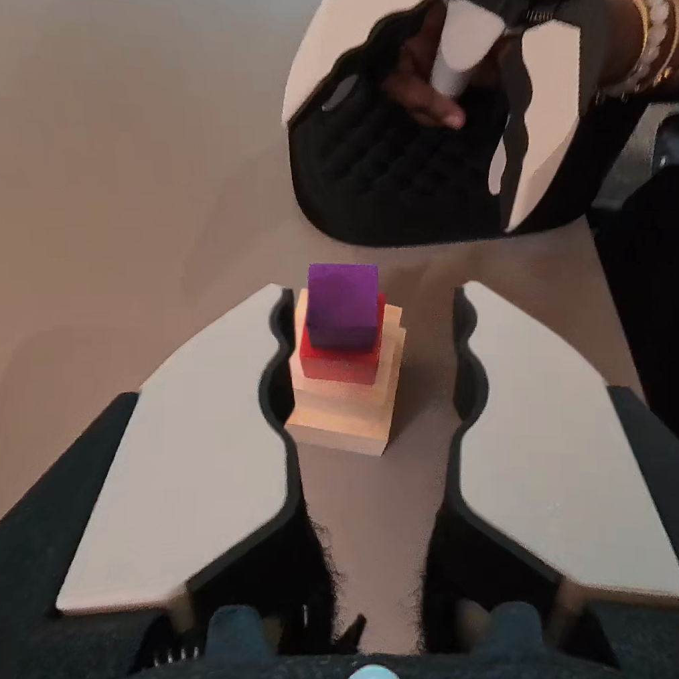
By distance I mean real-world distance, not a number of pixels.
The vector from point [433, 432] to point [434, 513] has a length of 39 millimeters.
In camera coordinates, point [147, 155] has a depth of 331 millimeters.
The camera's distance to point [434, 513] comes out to 261 millimeters.
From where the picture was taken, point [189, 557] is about 69 millimeters away.
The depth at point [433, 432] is 274 millimeters.
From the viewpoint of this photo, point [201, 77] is 351 millimeters away.
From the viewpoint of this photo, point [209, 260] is 308 millimeters away.
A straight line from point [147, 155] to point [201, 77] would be 67 millimeters long.
